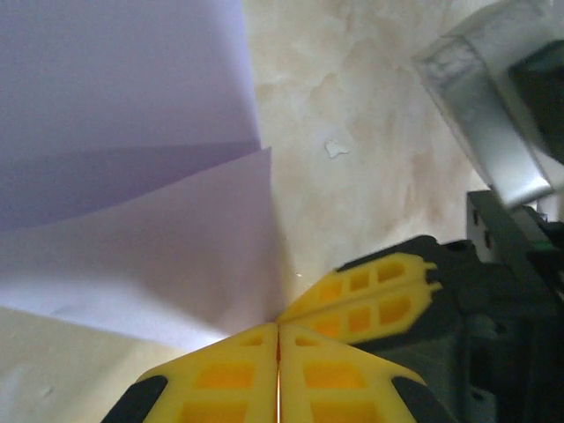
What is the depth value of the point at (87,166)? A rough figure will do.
The camera is separated from the point at (87,166) by 8 cm.
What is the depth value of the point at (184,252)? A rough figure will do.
The camera is separated from the point at (184,252) by 10 cm.
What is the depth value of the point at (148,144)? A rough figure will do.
The camera is separated from the point at (148,144) by 9 cm.
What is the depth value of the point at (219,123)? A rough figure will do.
The camera is separated from the point at (219,123) by 11 cm.
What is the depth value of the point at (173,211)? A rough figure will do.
The camera is separated from the point at (173,211) by 10 cm.
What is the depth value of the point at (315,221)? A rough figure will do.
The camera is separated from the point at (315,221) by 14 cm.
